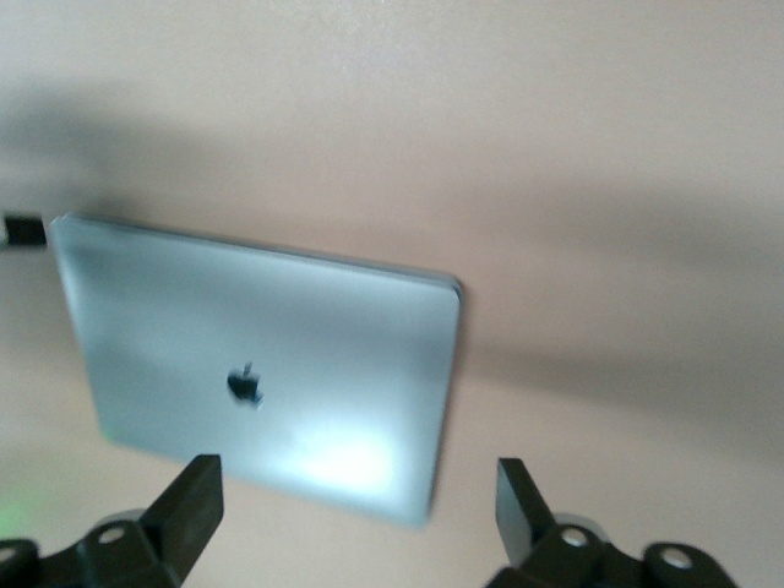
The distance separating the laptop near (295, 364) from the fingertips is 18.5 centimeters.
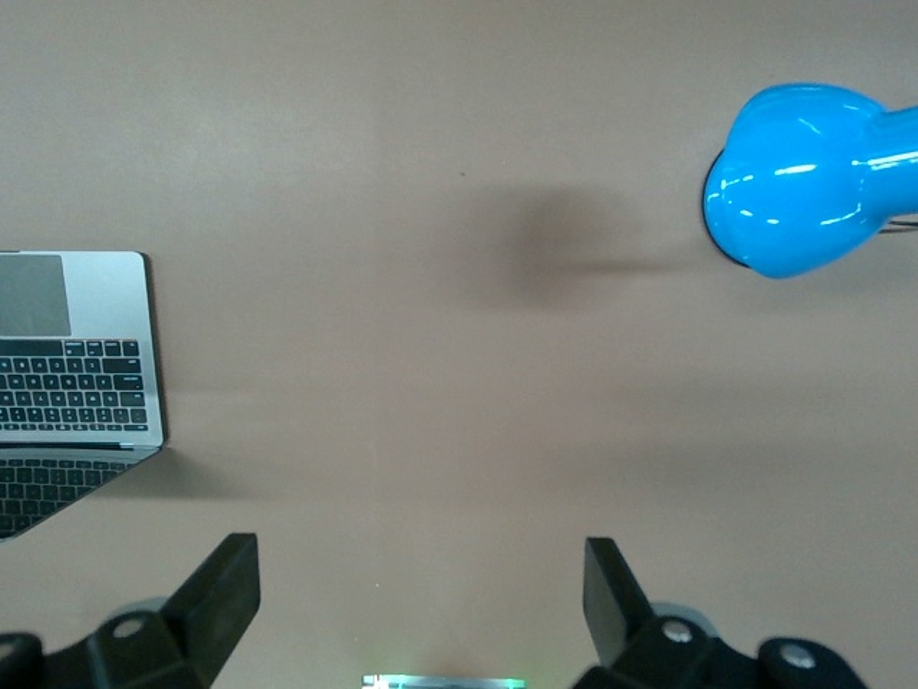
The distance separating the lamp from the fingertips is 29.4 centimeters.
